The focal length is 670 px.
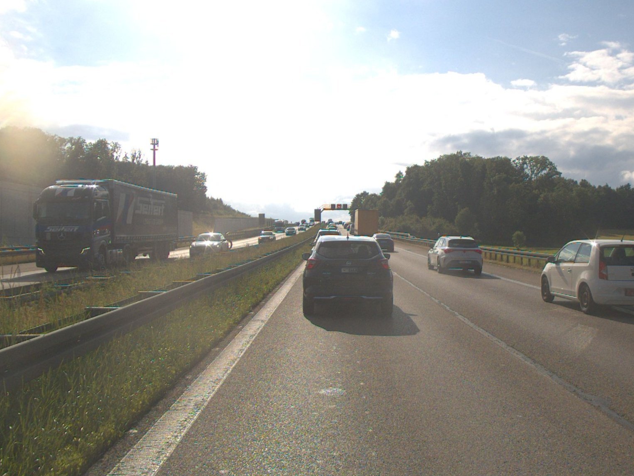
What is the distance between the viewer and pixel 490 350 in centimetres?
897

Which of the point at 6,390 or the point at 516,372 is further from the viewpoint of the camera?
the point at 516,372

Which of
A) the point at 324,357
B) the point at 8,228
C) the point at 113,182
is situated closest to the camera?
the point at 324,357

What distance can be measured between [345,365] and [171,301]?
280cm

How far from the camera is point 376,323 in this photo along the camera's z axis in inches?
462

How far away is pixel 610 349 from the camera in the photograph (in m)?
9.08

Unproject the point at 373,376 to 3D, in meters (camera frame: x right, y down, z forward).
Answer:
(0.62, 1.44, 7.31)

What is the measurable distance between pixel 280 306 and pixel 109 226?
19.3 m

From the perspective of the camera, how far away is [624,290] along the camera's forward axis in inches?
501

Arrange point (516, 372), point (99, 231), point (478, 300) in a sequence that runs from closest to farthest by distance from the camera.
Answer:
1. point (516, 372)
2. point (478, 300)
3. point (99, 231)

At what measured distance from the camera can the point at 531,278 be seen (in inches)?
954

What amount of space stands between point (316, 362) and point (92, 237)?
2463 cm

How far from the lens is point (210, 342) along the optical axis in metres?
9.01

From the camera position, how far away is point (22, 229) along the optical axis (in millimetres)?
55302

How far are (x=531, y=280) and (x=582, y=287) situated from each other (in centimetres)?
976

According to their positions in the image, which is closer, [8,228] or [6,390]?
[6,390]

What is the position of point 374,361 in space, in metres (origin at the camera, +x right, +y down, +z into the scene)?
(0.70, 1.43, 8.14)

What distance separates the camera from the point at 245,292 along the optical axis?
1338cm

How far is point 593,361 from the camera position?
8168 mm

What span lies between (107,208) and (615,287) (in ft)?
78.6

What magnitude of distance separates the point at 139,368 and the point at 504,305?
10.1m

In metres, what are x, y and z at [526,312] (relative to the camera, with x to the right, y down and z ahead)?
(4.26, 1.44, 13.44)
